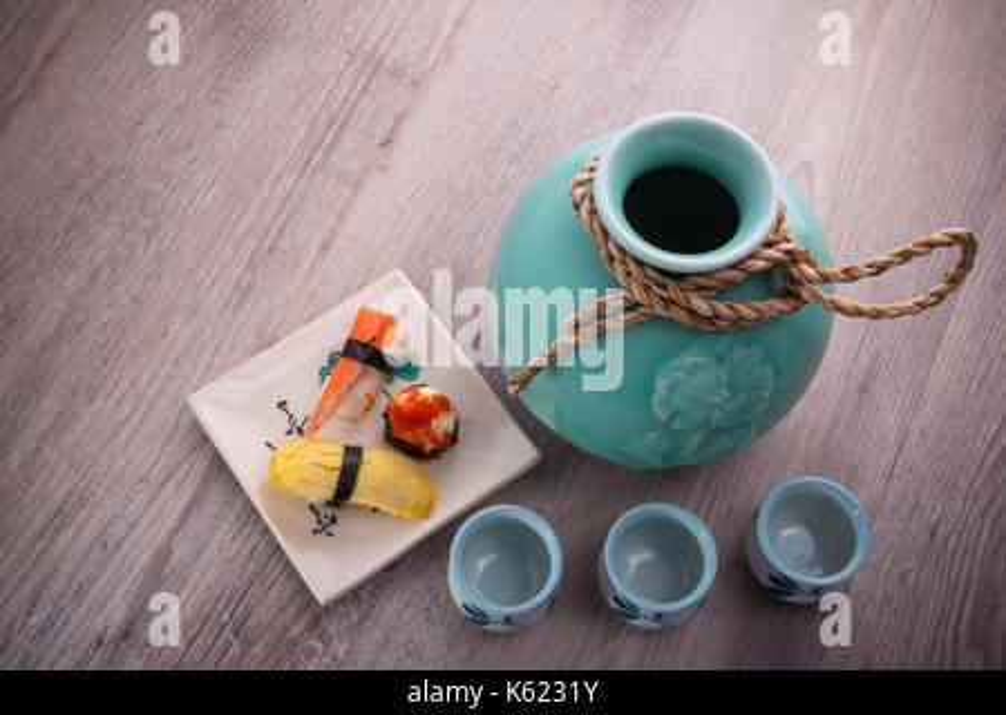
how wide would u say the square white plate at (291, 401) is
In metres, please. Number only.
0.146
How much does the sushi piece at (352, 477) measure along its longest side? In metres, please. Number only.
0.079
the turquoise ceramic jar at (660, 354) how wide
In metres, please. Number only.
0.134
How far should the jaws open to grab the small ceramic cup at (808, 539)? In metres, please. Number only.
0.054
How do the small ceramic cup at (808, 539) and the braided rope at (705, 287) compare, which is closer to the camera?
braided rope
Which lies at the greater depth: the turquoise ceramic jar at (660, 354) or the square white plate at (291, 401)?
square white plate
